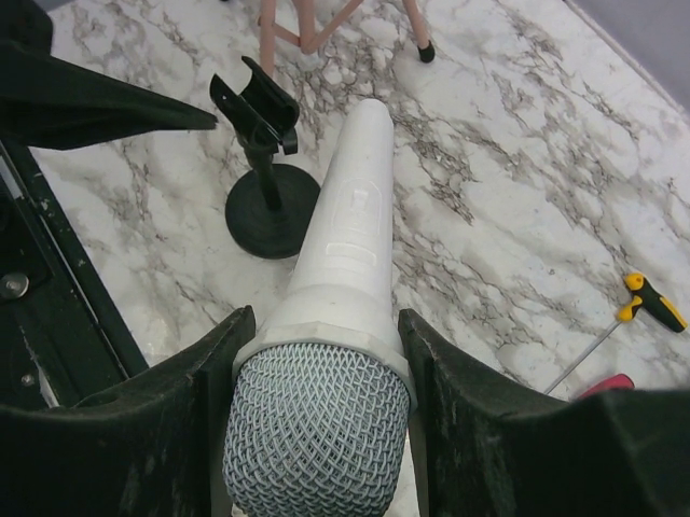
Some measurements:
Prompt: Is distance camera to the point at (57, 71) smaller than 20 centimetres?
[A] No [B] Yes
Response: [B]

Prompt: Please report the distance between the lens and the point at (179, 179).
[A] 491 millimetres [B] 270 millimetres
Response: [A]

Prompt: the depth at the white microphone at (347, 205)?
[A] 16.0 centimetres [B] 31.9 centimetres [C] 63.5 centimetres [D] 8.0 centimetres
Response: [A]

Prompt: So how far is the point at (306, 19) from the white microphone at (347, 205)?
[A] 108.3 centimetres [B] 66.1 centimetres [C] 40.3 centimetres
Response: [C]

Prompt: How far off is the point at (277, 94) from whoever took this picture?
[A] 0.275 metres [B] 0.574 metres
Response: [A]

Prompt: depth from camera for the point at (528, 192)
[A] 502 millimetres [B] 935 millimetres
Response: [A]

